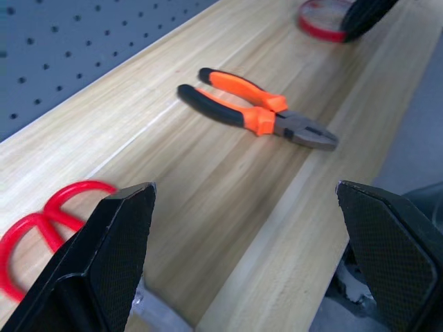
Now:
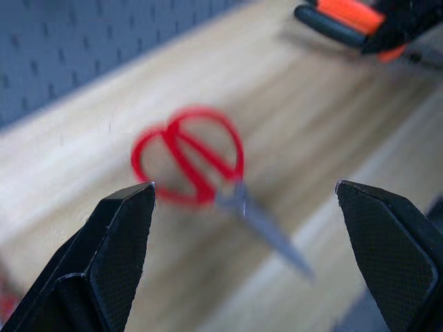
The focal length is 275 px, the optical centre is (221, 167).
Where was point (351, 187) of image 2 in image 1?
on the gripper
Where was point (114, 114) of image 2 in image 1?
out of view
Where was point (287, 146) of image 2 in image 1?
[188, 207]
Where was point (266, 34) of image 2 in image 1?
[162, 80]
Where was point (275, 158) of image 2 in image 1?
[175, 225]
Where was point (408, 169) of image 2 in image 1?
[317, 209]
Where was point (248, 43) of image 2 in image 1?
[142, 94]
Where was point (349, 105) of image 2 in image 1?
[251, 147]
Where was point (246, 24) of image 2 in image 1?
[140, 73]
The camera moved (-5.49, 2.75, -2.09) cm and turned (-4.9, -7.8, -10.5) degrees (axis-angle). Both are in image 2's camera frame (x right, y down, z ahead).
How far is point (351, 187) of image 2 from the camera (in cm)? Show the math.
In image 1: it moves with the camera, so can't triangulate
Depth by eye ~ 9.5 cm
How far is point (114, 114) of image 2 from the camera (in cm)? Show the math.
In image 1: out of view, so can't triangulate
Depth by eye ~ 25.2 cm
